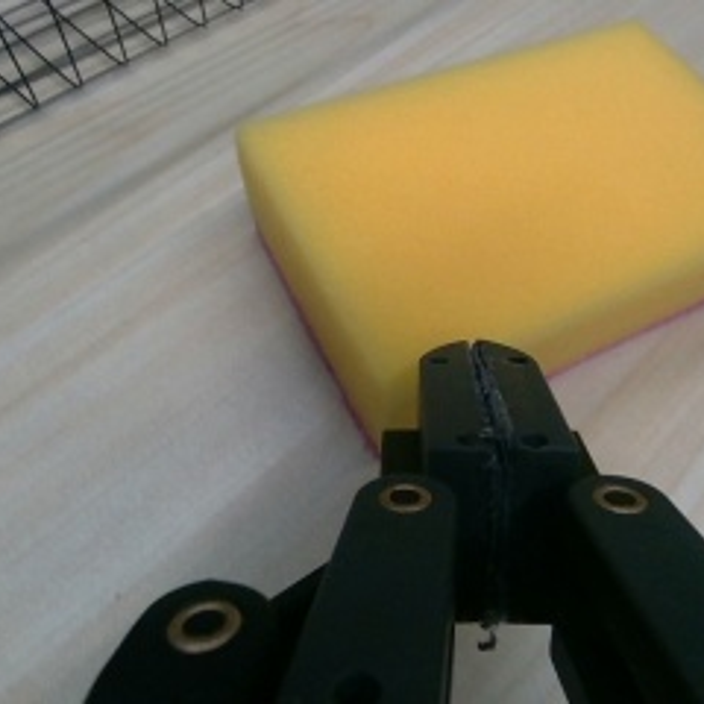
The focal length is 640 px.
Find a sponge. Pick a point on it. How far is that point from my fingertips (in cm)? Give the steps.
Where the fingertips would meet: at (474, 388), depth ≈ 11.2 cm
Sponge: at (523, 198), depth ≈ 13.7 cm
Ahead = object depth - fingertip depth = 13.7 - 11.2 = 2.5 cm
Right of the fingertips ≈ 1.3 cm
Down from the fingertips ≈ -4.0 cm
Distance = √(ahead² + right² + down²) = √(2.5² + 1.3² + (-4.0)²) = 4.9 cm
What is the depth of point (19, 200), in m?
0.153
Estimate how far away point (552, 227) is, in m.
0.134
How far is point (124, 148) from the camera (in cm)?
16.4
